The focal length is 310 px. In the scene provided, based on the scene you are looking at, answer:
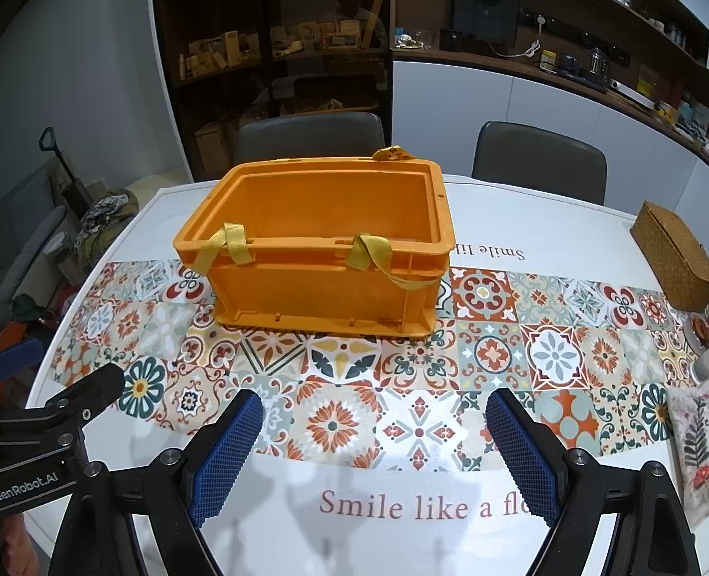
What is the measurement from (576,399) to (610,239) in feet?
1.437

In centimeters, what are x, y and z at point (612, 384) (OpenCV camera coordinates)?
(34.9, 12.5, 29.6)

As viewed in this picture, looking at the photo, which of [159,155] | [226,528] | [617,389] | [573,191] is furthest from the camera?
[159,155]

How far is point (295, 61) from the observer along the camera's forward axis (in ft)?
4.029

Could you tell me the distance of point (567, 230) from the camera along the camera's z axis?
20.41 inches

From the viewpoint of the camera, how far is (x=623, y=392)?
0.286 metres

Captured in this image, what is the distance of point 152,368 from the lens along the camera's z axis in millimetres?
359

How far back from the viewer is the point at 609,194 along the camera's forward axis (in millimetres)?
976

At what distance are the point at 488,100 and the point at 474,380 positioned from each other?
36.58 inches

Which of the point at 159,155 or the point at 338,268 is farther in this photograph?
the point at 159,155

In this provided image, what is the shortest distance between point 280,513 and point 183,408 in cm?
17.4

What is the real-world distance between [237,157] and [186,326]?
0.496 m

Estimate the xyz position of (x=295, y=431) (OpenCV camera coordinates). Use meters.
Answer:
(-0.065, 0.151, 0.302)

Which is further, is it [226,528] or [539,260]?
[539,260]

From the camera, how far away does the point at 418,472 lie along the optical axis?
265 mm

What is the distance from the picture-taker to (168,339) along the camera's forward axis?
0.390m

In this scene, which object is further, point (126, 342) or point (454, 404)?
point (126, 342)

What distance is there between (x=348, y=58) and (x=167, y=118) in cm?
98.4

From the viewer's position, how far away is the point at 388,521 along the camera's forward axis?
0.233m

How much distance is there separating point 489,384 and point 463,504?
143 mm

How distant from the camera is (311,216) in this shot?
1.512ft

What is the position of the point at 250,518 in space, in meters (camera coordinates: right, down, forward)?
(-0.110, 0.229, 0.237)

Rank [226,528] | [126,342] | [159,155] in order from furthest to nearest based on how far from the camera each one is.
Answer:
[159,155], [126,342], [226,528]
